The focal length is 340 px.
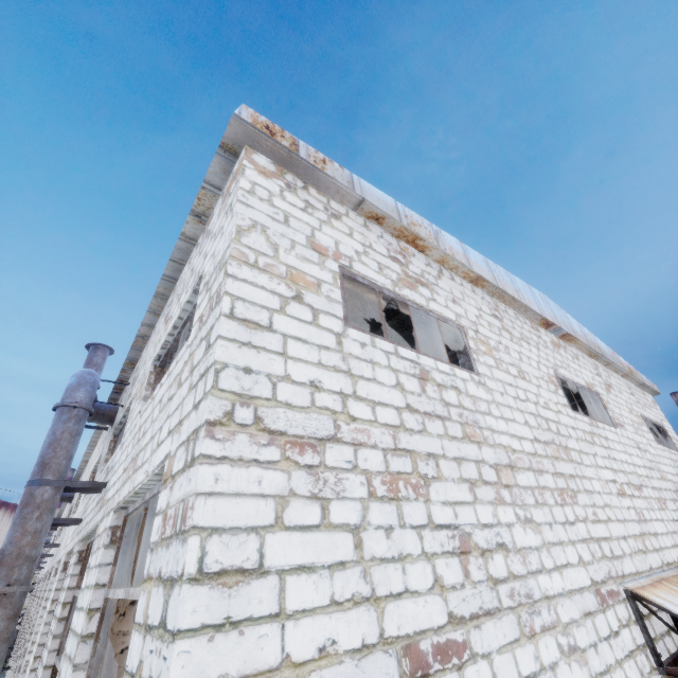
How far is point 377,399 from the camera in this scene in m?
3.84

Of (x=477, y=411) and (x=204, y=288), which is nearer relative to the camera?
(x=204, y=288)

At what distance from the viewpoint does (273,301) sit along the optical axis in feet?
11.8

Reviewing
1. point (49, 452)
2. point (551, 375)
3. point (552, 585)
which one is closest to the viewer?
point (552, 585)

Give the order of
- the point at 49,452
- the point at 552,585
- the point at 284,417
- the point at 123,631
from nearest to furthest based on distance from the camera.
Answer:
the point at 284,417
the point at 552,585
the point at 123,631
the point at 49,452

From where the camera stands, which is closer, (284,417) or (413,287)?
(284,417)

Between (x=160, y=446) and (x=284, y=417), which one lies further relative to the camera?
(x=160, y=446)

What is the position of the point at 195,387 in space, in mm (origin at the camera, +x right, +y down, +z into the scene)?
(-1325, 445, 3129)

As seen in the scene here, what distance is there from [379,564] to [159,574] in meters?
1.70

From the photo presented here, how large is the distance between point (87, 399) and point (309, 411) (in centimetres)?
684

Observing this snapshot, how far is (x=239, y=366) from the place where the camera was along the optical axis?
297 cm

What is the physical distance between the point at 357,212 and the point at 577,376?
7.73 metres

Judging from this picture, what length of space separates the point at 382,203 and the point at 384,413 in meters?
3.90

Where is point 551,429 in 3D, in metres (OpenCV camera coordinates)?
(4.01, 1.71, 6.39)

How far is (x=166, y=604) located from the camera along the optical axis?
2.13 meters

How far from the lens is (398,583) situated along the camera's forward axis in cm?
288

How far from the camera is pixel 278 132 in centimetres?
489

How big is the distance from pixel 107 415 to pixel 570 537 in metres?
11.3

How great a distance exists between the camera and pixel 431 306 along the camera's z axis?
19.2 feet

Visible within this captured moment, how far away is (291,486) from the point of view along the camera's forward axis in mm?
2719

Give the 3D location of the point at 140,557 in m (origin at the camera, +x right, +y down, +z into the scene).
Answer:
(-3.21, 3.54, 5.48)

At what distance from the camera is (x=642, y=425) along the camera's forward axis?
11.0 m

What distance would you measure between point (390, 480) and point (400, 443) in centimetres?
47
